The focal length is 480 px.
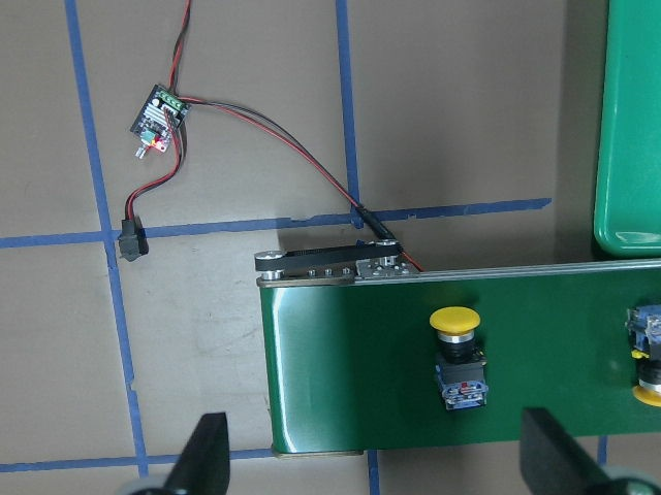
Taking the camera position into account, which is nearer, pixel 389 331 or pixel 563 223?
pixel 389 331

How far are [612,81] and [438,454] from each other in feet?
1.29

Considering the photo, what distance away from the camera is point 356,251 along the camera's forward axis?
41.2 cm

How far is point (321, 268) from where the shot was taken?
411 millimetres

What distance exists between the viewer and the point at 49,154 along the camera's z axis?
0.44 metres

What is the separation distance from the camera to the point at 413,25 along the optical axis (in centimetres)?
42.6

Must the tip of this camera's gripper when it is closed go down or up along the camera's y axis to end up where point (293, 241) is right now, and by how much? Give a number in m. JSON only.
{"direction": "up", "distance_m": 0.065}

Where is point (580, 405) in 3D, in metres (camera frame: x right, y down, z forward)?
(0.215, 0.136, 0.414)

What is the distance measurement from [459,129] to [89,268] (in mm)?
376

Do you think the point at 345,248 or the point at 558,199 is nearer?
the point at 345,248

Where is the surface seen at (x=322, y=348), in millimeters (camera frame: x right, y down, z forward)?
(-9, 83, 401)

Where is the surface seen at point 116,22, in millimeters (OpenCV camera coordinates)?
(-192, -202, 423)

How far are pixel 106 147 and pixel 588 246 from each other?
1.527 feet

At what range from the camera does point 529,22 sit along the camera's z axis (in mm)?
426

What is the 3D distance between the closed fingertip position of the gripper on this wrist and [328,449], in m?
0.28

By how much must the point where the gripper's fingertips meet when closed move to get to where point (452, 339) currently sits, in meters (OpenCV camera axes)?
(0.084, 0.016, 0.227)

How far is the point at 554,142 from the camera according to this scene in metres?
0.45

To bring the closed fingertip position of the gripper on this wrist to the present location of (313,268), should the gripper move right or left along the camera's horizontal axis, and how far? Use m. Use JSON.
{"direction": "left", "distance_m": 0.029}

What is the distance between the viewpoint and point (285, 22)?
0.42m

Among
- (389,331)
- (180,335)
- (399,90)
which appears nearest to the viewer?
(389,331)

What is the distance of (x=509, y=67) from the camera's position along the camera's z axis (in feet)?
1.42

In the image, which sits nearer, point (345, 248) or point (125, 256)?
point (345, 248)

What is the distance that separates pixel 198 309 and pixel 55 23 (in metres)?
0.29

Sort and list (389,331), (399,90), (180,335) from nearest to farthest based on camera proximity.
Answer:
(389,331) → (399,90) → (180,335)

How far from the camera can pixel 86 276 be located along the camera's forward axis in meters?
0.47

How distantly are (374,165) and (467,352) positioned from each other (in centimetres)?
18.6

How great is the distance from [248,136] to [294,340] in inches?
7.53
